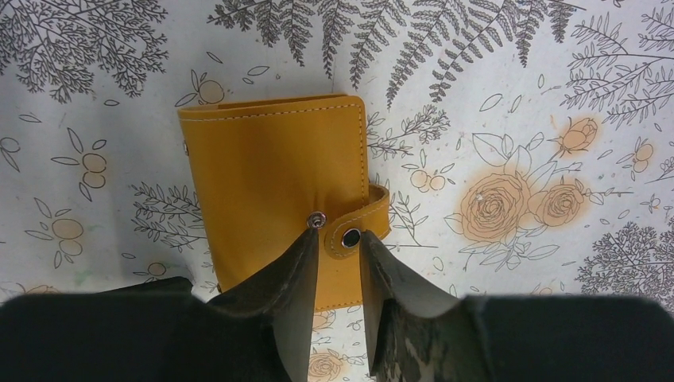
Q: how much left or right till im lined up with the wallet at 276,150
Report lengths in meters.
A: Measured left/right from the fingertips, the wallet at 276,150 sits 0.025 m left.
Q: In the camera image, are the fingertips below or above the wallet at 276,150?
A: The fingertips appear below the wallet at 276,150 in the camera image.
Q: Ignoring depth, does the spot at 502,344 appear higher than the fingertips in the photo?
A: No.
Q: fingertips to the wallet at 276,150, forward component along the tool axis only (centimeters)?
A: The gripper's remaining advance to be level with the wallet at 276,150 is 2.0 cm.
